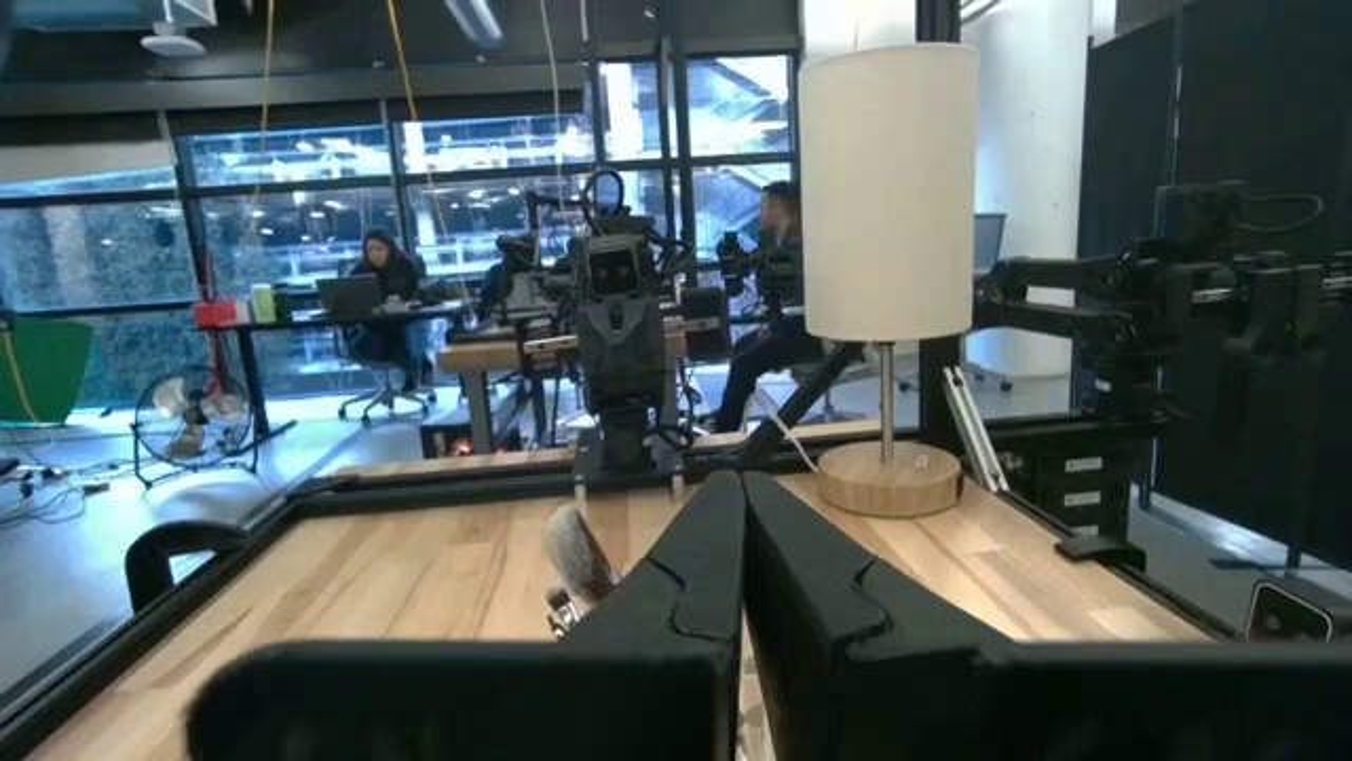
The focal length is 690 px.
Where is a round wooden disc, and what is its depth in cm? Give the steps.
Position in the image: (909, 487)
Edge pixels: (818, 479), (960, 479)
Size in pixels = 960 - 818 = 142 px
Physical size ≈ 13.7 cm
Distance = focal length × physical size / size in pixels = 690 × 13.7 / 142 = 66.6 cm
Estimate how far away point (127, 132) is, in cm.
427.0
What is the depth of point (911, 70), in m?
0.56
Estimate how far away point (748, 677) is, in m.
0.43
